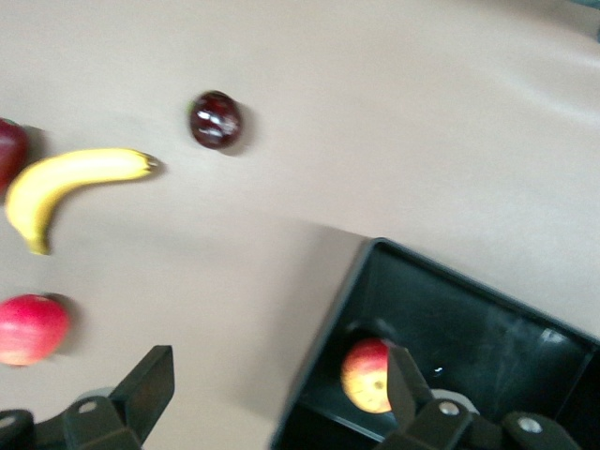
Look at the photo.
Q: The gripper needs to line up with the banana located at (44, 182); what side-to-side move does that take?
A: Looks like 28.4 centimetres to the left.
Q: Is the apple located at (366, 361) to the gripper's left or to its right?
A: Right.
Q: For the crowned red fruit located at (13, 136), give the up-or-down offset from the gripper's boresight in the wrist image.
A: Nudge it 14.5 centimetres up.
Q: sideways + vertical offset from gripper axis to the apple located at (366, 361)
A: The gripper should go 7.5 centimetres to the right and 9.4 centimetres down.
